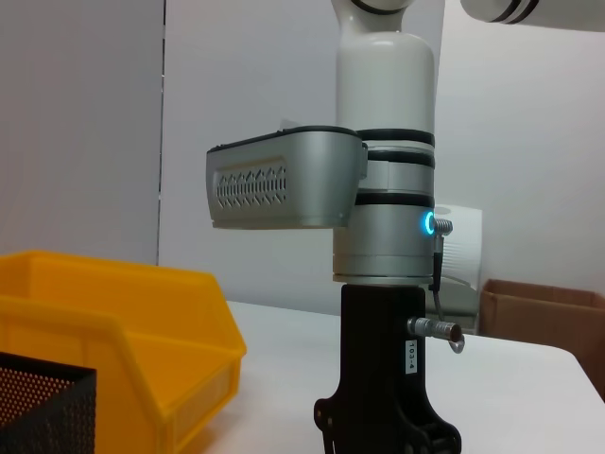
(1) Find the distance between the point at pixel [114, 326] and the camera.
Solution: approximately 355 mm
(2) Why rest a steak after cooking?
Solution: Resting helps the meat keep its juices when it is cut.
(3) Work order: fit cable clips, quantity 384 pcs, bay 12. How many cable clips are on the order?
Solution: The order lists 384 pcs of cable clips.
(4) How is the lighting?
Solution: Bright and fairly even indoor light
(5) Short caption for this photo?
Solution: Robot arm beside a yellow bin
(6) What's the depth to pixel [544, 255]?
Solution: approximately 2551 mm
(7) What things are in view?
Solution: Robot arm, yellow bin, brown box, white table, black mesh object
